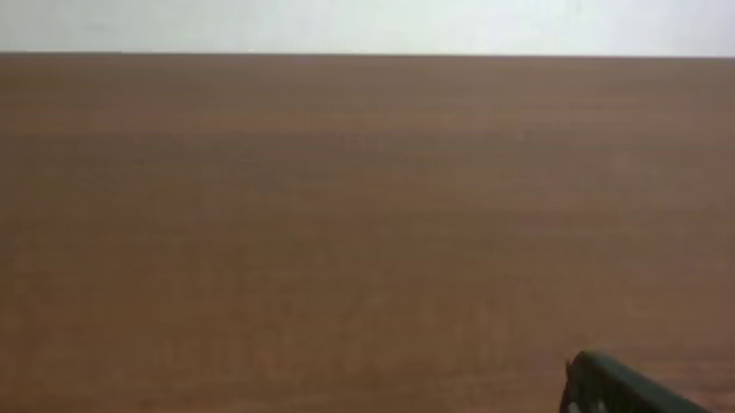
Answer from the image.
Q: Estimate how far the spot at [537, 300] lies from the spot at [77, 333] in the physical scene. (in centimeters)
A: approx. 24.3cm
Q: Estimate how far the spot at [141, 409] lies from the spot at [496, 310] in the physical scene. (in centimeters)
A: approx. 19.0cm
Q: Estimate how far the spot at [678, 366] lies from the spot at [302, 261] in the physical scene. (in centimeters)
A: approx. 19.4cm
Q: Next: the spot at [141, 409] or the spot at [537, 300], which is closer to the camera?
A: the spot at [141, 409]
Q: how far away is the spot at [678, 366] from the camera in this shot
(in centimeters)
A: approx. 36.4cm
